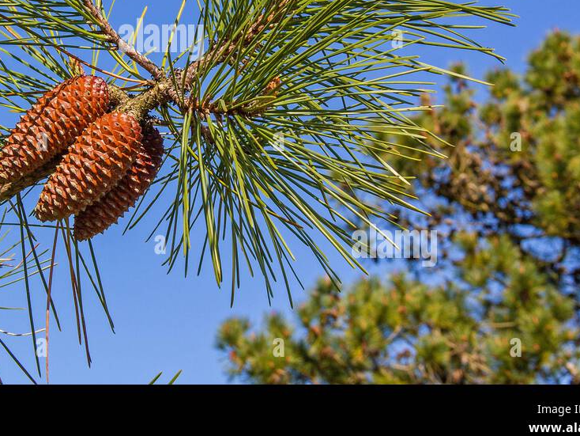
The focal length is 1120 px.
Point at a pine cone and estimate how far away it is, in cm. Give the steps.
Pixel: (124, 187)
Edge pixels: (82, 239), (162, 140)
Size in pixels = √((162 − 82)² + (239 − 140)²) = 127 px
Physical size ≈ 8.8 cm
Depth = focal length × physical size ÷ size in pixels = 1120 × 8.8 ÷ 127 = 77.6 cm
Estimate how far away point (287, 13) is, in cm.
79.0
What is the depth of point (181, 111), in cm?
79.4
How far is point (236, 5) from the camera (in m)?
0.798
